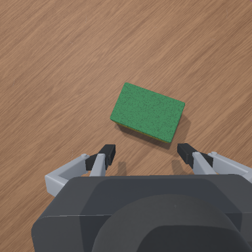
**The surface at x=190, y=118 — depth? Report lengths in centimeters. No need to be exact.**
23

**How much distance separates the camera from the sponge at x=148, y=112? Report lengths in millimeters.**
207

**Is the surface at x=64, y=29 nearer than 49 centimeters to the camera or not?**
yes

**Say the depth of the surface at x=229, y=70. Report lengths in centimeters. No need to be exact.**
23

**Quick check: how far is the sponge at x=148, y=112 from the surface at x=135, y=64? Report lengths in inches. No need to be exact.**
4

